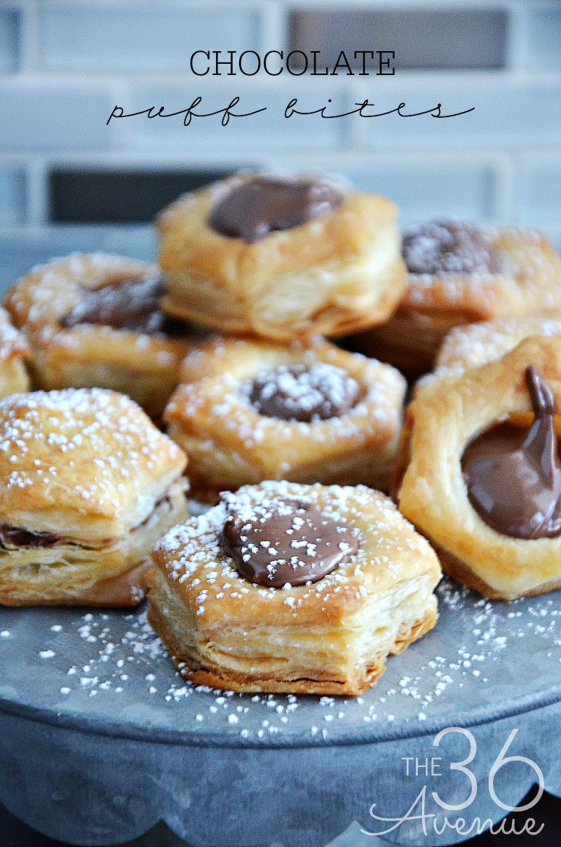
bigger of the chocolate puff bite at (285, 414) and the chocolate filling at (273, 205) ... the chocolate puff bite
depth at the chocolate filling at (273, 205) ... 15 inches
the chocolate puff bite at (285, 414) depth from viewpoint ... 14 inches
